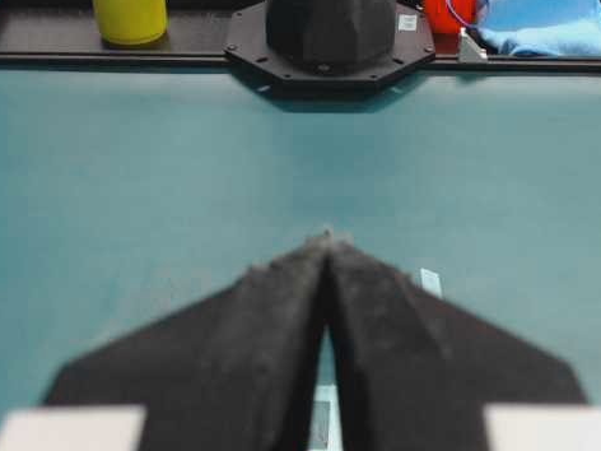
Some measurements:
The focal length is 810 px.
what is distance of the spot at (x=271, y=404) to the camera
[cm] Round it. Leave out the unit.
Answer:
7
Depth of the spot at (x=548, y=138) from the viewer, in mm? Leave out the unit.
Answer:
744
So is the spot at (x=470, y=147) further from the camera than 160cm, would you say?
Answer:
No.
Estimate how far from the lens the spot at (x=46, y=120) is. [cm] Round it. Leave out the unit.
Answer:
75
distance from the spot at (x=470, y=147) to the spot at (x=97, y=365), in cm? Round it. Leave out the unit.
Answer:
68
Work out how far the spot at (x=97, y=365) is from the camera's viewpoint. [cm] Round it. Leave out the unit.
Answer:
7
